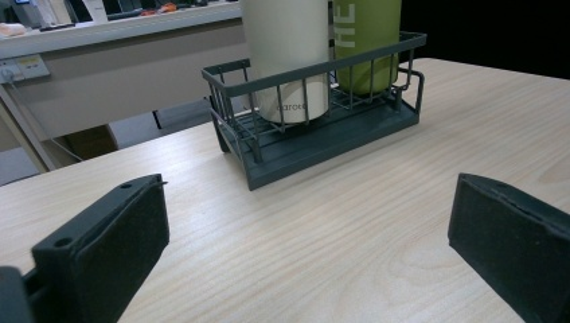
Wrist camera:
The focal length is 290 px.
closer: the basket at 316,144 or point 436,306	point 436,306
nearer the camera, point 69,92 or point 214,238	point 214,238
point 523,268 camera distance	0.066 m
